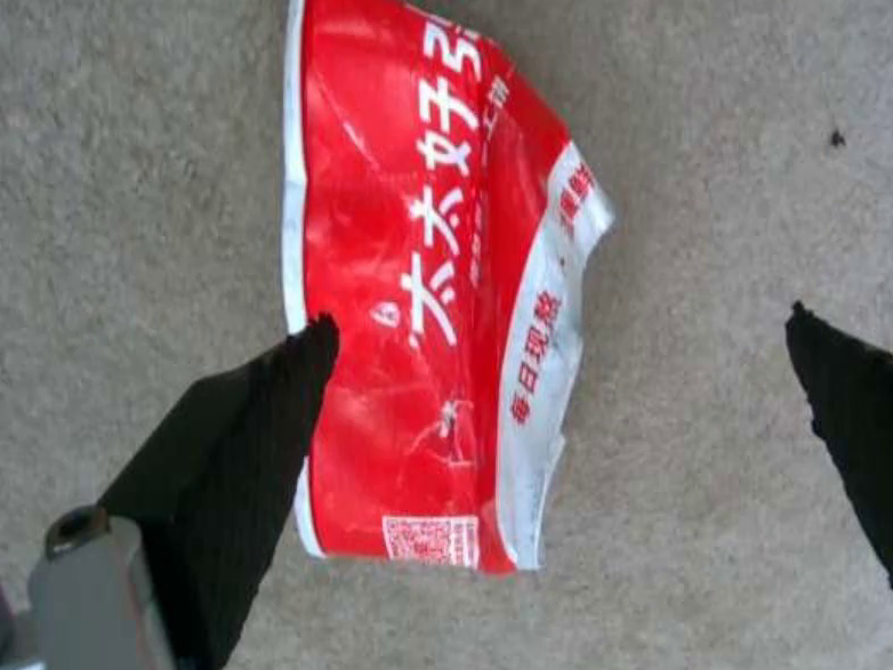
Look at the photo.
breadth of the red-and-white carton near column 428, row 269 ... 9.7 centimeters
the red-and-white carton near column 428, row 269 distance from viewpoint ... 18.6 centimeters
